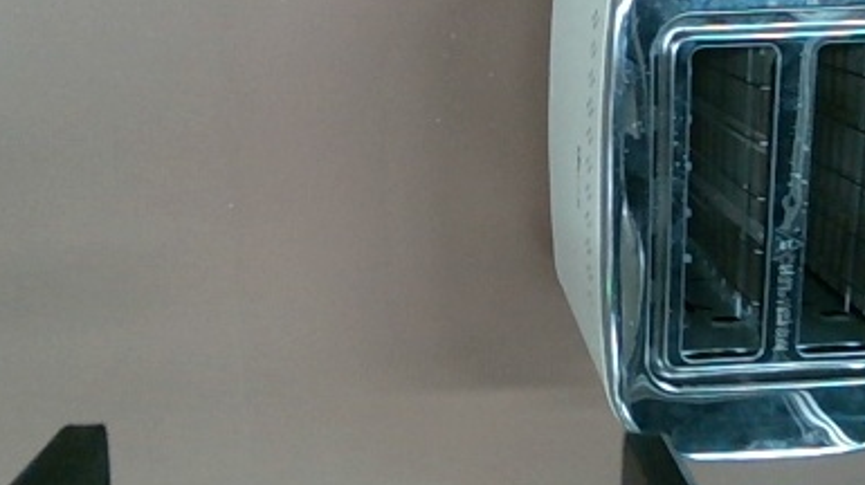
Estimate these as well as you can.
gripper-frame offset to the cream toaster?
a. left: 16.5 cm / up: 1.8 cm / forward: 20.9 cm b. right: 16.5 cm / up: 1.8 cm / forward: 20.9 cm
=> b.
